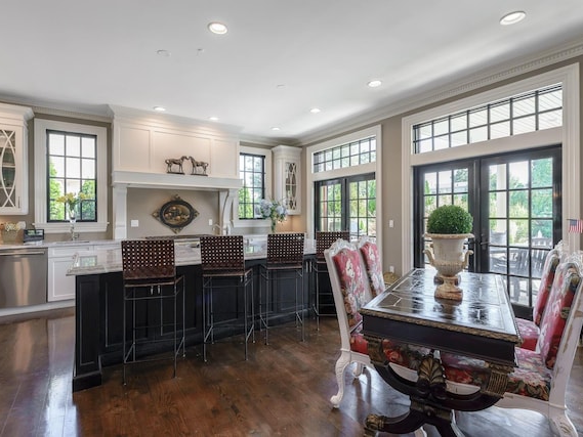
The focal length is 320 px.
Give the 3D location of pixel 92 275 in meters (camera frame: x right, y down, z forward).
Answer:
(-1.54, 0.45, 2.51)

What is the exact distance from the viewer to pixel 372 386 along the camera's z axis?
95.5 inches

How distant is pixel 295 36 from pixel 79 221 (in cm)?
444

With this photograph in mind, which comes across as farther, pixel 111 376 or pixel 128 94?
pixel 128 94

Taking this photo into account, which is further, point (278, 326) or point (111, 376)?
point (278, 326)

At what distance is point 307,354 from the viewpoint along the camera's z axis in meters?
3.02

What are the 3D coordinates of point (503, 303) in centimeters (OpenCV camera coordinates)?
(116, 46, 174)

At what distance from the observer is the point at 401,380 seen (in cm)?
176

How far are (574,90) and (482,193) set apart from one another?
4.40 feet

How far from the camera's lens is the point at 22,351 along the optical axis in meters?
3.14

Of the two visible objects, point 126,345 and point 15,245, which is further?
point 15,245

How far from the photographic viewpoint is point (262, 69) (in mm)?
3792

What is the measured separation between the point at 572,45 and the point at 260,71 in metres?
3.23

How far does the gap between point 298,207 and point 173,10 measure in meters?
4.95

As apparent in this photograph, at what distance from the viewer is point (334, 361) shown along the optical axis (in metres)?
2.86

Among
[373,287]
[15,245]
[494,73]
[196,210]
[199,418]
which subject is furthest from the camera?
[196,210]

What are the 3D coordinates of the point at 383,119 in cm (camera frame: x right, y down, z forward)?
(152, -163, 526)

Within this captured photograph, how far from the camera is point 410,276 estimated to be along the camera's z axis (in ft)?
7.83

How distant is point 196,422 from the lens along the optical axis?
2030 mm

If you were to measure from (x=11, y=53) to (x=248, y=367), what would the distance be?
4034 mm

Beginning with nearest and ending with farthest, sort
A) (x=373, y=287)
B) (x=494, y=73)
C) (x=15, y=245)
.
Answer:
(x=373, y=287)
(x=494, y=73)
(x=15, y=245)

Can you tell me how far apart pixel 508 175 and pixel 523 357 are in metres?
2.74

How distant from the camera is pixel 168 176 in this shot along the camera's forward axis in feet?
17.9
